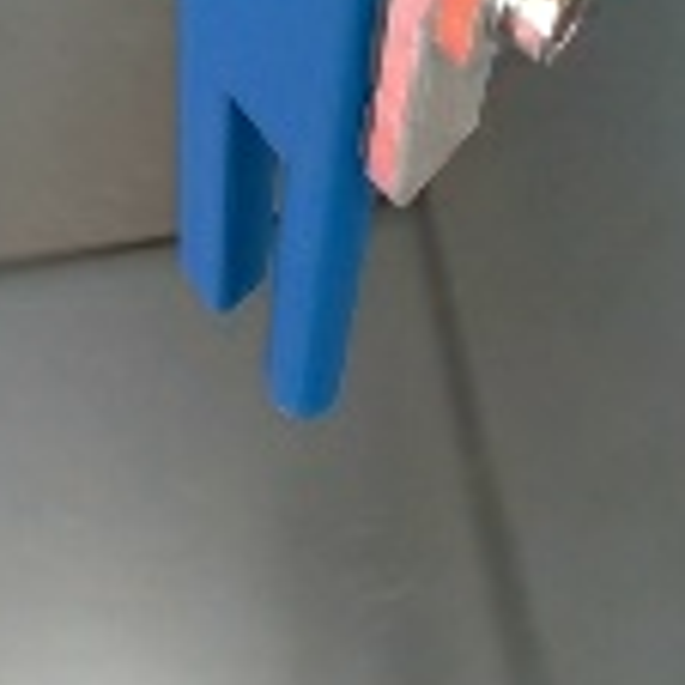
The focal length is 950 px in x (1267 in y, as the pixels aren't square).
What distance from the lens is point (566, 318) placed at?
0.380m

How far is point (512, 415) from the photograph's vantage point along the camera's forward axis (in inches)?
15.33

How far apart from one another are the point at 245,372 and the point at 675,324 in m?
0.170

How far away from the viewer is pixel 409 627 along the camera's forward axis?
0.380m

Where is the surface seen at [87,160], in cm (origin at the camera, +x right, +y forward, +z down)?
(-11.1, 40.2, -5.9)

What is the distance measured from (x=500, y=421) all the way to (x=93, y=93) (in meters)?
0.197

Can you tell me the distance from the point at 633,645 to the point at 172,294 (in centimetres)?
21.1

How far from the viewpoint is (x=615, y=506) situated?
0.357 meters

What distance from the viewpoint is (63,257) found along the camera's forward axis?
42.0 cm

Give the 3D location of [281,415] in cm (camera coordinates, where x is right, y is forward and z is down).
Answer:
(-2.6, 40.4, 2.2)

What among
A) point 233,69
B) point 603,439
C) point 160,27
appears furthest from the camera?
point 160,27

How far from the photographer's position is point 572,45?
1.298 ft

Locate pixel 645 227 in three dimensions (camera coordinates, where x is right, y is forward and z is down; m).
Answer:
(0.112, 0.365, -0.033)

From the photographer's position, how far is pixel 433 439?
1.335 feet

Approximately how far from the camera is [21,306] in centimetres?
41.1

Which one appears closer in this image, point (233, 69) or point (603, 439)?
point (233, 69)

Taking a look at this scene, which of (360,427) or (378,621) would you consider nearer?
(378,621)

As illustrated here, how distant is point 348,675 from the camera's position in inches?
14.62

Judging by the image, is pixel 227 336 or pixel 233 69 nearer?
pixel 233 69

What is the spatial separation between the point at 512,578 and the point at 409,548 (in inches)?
1.58

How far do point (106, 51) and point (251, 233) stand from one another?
0.239m

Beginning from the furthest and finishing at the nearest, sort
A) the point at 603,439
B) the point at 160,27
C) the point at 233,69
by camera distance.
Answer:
the point at 160,27 > the point at 603,439 > the point at 233,69

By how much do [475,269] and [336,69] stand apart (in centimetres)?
28.8
